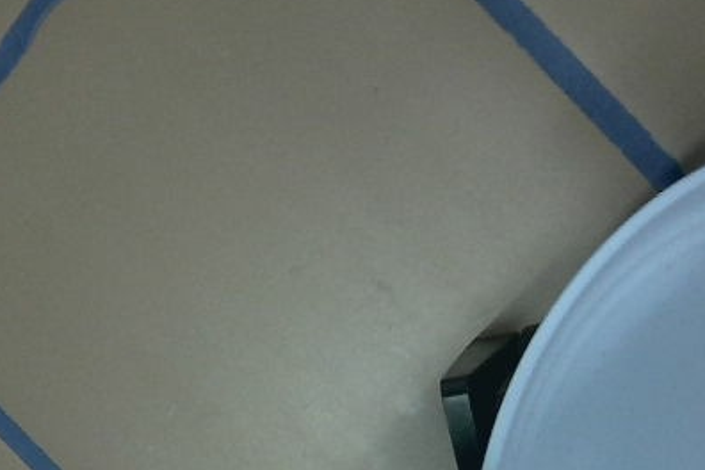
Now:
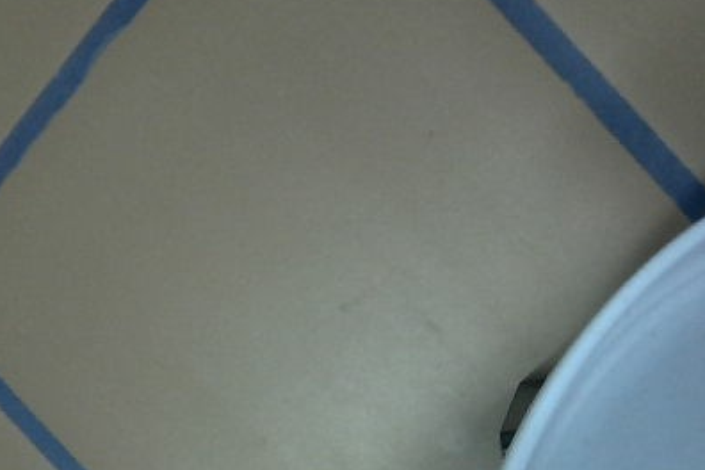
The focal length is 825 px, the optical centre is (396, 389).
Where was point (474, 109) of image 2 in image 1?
[417, 64]
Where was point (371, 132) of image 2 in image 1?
[315, 91]
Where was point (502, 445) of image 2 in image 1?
[457, 405]
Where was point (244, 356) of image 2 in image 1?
[196, 325]
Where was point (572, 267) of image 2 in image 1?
[520, 221]
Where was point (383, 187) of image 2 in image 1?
[329, 147]
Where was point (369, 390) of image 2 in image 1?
[322, 355]
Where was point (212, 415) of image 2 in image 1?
[166, 386]
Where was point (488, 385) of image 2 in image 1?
[441, 345]
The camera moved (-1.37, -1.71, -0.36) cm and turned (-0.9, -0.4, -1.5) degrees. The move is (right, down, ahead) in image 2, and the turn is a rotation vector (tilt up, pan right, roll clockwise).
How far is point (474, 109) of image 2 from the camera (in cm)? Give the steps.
Match in image 1: (417, 64)
Lens distortion: small
With the camera's turn undone = (417, 64) rotated by (0.9, 0.4, 1.5) degrees = (432, 50)
Parallax in y = 50 − 109 = -59 px
Pixels from centre = 50 − 389 = -339 px
Depth = (focal length × move down − pixels from centre × move ahead) / parallax = (825 × (-1.71) − (-339) × (-0.36)) / (-59) = (-1410.75 − 122.04) / (-59) = -1532.79 / (-59) = 26.0 cm
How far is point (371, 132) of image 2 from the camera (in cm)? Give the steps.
Match in image 1: (315, 91)
Lens distortion: small
With the camera's turn undone = (315, 91) rotated by (0.9, 0.4, 1.5) degrees = (328, 75)
Parallax in y = 75 − 132 = -57 px
Pixels from centre = 75 − 389 = -314 px
Depth = (focal length × move down − pixels from centre × move ahead) / parallax = (825 × (-1.71) − (-314) × (-0.36)) / (-57) = (-1410.75 − 113.04) / (-57) = -1523.79 / (-57) = 26.7 cm
